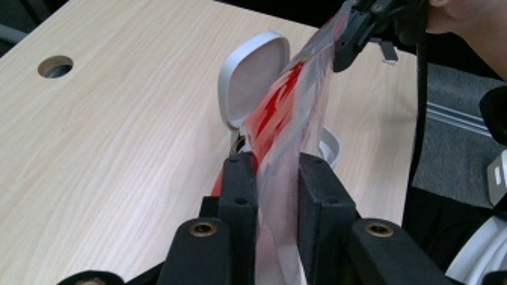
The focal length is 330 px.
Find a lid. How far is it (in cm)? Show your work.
Position in the image: (252, 67)
Edges: (220, 110), (277, 34)
Apparent size = √((277 − 220)² + (110 − 34)²) = 95 px
Actual size ≈ 7.3 cm
Depth = focal length × actual size ÷ apparent size = 330 × 7.3 ÷ 95 = 25.4 cm
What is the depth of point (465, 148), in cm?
120.3
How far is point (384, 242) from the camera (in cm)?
7.2
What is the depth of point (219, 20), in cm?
54.8
